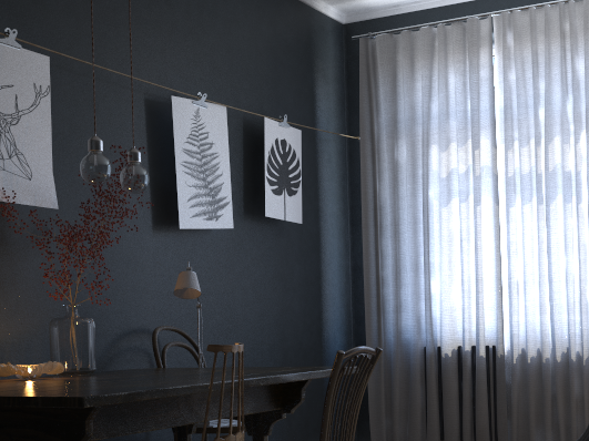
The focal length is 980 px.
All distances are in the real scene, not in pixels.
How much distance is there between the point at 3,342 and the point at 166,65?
1.75 metres

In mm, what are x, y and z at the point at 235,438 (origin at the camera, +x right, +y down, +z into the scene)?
(-182, 670, 3009)

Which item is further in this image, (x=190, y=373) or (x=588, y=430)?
(x=190, y=373)

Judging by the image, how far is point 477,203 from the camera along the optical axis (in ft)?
19.8

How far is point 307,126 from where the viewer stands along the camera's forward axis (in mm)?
6118

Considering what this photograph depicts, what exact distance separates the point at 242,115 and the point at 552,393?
2.44 m

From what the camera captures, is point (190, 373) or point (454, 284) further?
point (454, 284)

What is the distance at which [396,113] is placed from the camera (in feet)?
21.1

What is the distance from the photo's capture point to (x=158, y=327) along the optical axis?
15.6 feet

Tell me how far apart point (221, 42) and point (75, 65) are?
1.18 meters

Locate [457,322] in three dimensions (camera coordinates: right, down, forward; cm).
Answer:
(102, 64, 609)

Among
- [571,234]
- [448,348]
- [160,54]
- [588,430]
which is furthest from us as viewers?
[448,348]

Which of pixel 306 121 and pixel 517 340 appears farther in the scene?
pixel 306 121

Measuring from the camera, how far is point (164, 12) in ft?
17.0

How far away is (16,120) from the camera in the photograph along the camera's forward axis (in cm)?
414

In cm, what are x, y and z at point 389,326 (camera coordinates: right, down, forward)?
(62, 69, 634)

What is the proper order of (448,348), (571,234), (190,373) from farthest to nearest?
(448,348) > (571,234) > (190,373)

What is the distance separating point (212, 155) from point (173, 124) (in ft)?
1.09

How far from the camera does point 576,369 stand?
5612 millimetres

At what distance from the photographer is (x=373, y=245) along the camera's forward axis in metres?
6.41

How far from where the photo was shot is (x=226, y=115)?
5413mm

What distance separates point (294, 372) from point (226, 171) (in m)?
1.95

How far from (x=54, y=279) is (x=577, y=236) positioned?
3009 mm
